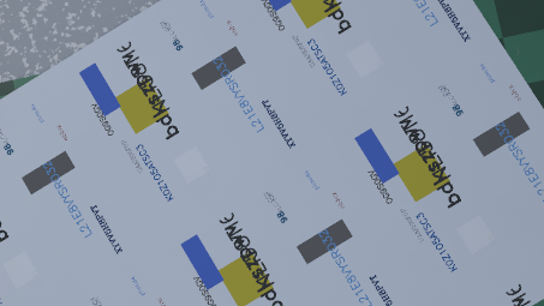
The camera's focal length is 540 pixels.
The real-world distance between pixel (240, 108) and pixel (166, 185) is approximately 5.0 centimetres.
The range from the camera to pixel (294, 64) is 25.3 centimetres.
The camera sees pixel (7, 6) at a depth of 25.9 centimetres.
From the viewpoint of this photo, pixel (515, 109) is 24.9 centimetres away.
